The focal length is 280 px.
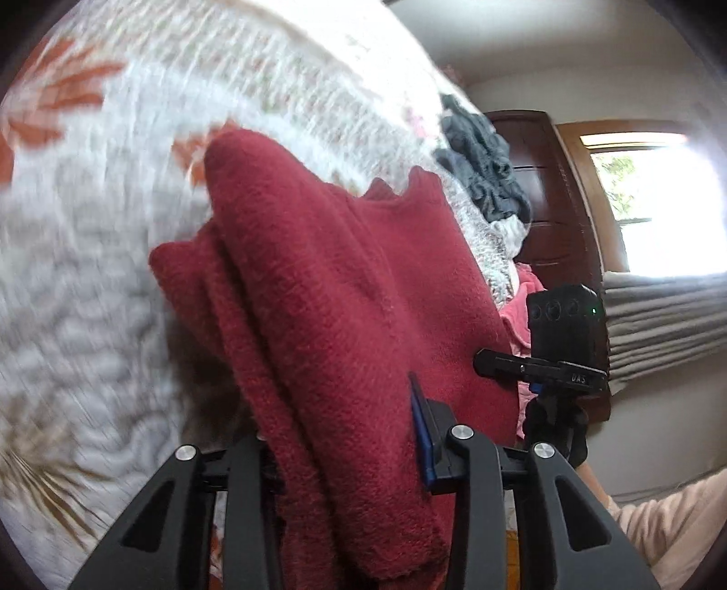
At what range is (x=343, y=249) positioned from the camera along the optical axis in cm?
9.7

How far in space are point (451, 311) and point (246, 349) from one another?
12.5 cm

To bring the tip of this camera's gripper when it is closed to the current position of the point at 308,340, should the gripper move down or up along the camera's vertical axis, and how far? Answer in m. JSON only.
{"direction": "up", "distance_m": 0.026}

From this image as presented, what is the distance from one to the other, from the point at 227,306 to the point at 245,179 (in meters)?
0.04

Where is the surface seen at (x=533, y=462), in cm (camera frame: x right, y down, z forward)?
(5.0, 4.6, 6.1)

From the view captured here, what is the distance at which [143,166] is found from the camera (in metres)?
0.11

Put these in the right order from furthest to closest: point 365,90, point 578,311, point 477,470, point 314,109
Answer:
1. point 365,90
2. point 314,109
3. point 578,311
4. point 477,470

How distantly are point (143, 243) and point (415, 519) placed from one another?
6.91 inches

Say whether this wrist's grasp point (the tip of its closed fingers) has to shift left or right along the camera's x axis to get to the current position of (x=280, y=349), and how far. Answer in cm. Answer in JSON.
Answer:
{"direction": "left", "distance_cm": 2.2}

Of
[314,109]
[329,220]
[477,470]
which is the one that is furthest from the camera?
[314,109]

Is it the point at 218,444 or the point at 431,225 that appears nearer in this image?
the point at 218,444

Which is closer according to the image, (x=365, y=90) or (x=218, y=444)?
(x=218, y=444)

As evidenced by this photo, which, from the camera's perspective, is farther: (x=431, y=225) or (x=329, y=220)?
(x=431, y=225)

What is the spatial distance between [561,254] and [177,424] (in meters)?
1.39

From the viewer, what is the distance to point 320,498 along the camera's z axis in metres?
0.06

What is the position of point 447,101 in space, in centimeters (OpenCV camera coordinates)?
(31.5, -76.7, 79.2)

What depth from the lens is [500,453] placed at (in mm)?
71

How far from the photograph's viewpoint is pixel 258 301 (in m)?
0.07

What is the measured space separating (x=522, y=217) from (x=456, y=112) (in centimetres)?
51.3

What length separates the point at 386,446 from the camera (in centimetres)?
7.1

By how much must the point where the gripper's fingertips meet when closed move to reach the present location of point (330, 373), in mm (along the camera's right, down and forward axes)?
(-8, -18, -60)

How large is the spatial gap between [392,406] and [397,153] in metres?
0.45

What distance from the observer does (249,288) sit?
0.07m

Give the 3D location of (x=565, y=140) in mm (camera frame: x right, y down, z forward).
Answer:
(1159, -957, 1057)

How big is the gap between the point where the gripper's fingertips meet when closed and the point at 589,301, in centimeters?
18.6

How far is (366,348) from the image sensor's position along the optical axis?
8.2 cm

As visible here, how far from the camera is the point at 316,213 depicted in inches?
3.67
